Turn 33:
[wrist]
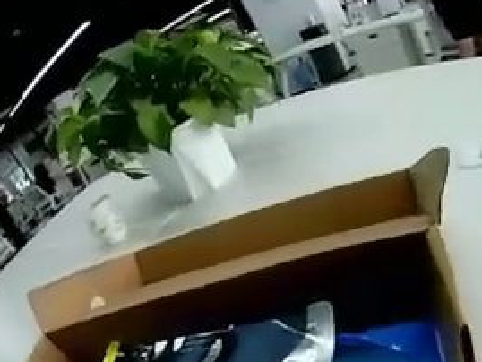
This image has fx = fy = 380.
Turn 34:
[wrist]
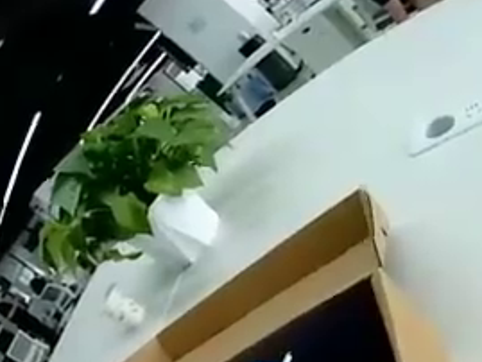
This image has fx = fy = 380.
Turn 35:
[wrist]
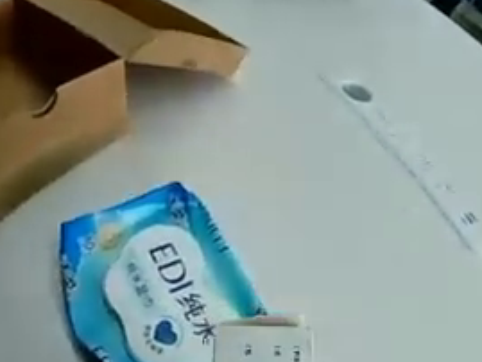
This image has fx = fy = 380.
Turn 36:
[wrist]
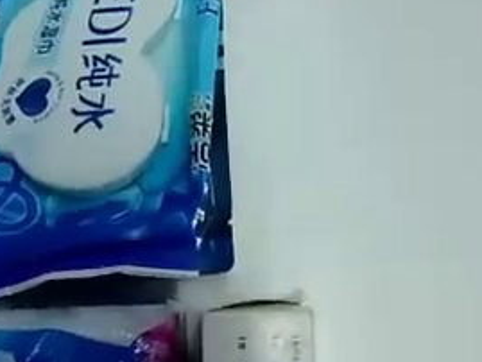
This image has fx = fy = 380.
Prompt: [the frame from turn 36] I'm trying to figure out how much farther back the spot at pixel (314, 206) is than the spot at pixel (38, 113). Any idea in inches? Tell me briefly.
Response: Depth difference is 1.4 in.

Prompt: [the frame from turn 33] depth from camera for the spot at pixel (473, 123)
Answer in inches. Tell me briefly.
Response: Depth: 17.5 in.

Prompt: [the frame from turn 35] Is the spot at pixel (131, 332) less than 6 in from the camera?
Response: No

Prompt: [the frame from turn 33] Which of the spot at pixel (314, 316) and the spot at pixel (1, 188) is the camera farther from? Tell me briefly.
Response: That's the spot at pixel (1, 188).

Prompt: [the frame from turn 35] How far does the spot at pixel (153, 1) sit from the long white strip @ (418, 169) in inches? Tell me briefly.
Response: roughly 15.8 in

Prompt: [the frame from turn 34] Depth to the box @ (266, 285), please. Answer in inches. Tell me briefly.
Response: Approximately 14.4 in.

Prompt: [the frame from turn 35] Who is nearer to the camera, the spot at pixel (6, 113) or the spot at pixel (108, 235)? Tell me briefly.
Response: It looks like the spot at pixel (108, 235) is nearer.

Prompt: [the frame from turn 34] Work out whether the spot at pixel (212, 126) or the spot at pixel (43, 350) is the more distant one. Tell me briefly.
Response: I think the spot at pixel (43, 350).

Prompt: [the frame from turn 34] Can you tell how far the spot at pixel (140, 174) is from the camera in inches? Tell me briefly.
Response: 22.6 in from the camera.

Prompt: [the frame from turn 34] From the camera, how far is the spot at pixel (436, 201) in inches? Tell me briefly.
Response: Around 12.1 in.

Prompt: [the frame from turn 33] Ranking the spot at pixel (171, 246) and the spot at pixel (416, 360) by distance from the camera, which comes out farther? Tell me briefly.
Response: The more distant is the spot at pixel (171, 246).

